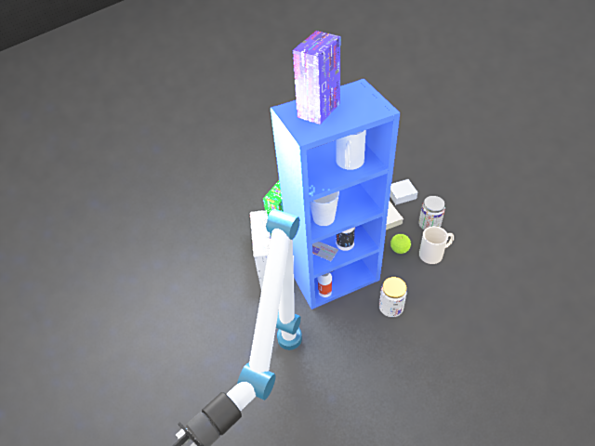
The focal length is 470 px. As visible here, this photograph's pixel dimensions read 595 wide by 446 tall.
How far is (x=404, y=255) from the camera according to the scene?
168.4cm

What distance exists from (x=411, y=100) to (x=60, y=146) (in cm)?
171.8

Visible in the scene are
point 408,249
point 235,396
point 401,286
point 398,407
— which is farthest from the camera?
point 408,249

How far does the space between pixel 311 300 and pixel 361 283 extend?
0.191 metres

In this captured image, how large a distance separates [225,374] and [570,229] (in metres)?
1.332

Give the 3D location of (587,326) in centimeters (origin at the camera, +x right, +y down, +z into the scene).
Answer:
(90.3, 32.3, 145.6)

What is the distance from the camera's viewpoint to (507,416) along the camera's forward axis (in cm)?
129.2

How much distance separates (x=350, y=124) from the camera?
1087 mm

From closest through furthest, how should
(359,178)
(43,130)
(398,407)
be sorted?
1. (359,178)
2. (398,407)
3. (43,130)

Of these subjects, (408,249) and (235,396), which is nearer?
(235,396)

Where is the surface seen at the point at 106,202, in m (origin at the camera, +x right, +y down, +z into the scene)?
(-0.804, -0.088, 1.965)

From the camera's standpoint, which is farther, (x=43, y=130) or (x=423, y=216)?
(x=43, y=130)

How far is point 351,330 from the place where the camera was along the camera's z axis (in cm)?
149.7

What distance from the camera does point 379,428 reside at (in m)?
1.292

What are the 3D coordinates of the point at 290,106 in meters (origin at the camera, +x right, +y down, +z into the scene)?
(-0.017, -0.287, 1.149)

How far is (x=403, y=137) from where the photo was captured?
2128 mm

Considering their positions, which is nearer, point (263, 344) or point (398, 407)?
point (263, 344)

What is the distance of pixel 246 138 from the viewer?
2.191 meters

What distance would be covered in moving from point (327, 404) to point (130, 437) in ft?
1.854

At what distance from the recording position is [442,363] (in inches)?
55.30

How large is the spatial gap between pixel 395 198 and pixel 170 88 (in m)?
1.421

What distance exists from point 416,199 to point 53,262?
142.3 centimetres

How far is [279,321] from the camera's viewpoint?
1383mm
